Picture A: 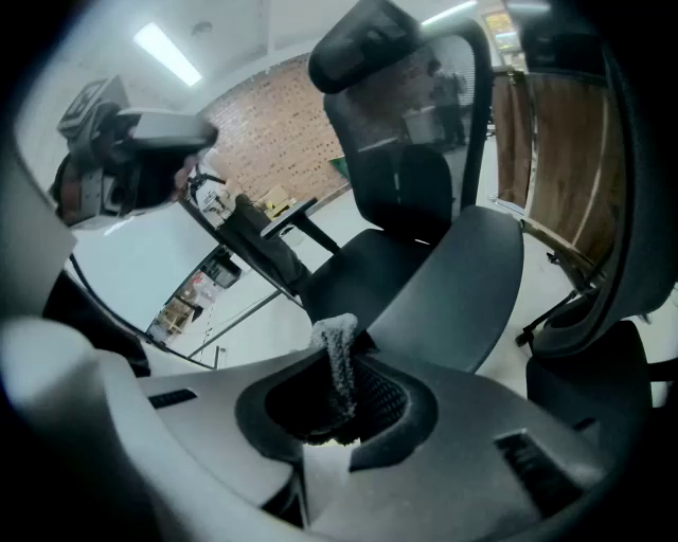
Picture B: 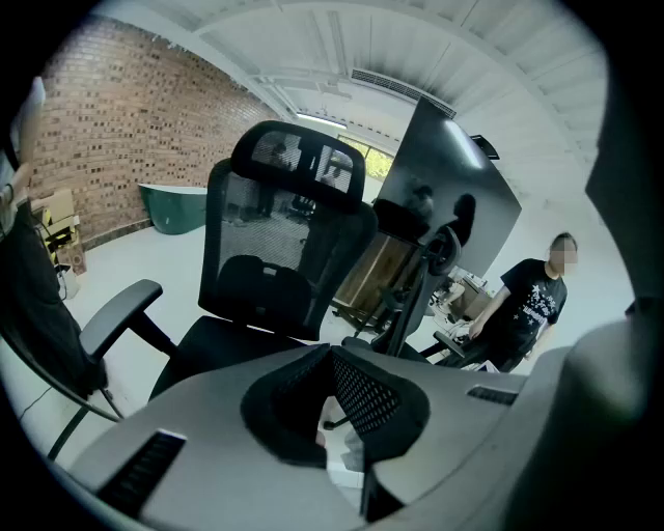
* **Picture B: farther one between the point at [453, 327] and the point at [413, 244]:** the point at [453, 327]
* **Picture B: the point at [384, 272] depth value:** 138 cm
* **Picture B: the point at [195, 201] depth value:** 153 cm
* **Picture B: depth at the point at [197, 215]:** 166 cm
